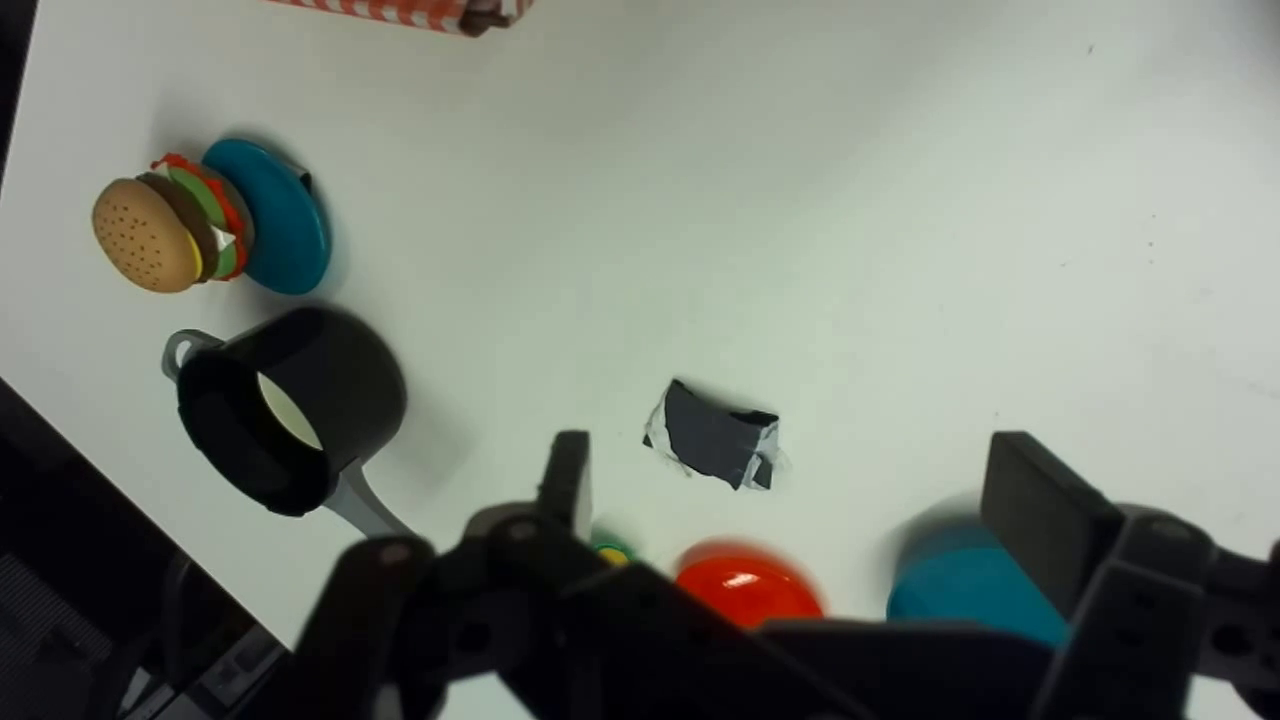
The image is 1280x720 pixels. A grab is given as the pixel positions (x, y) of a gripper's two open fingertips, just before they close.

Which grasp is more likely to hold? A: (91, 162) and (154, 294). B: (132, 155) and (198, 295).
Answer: B

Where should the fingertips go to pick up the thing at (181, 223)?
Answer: [[149, 153], [217, 294]]

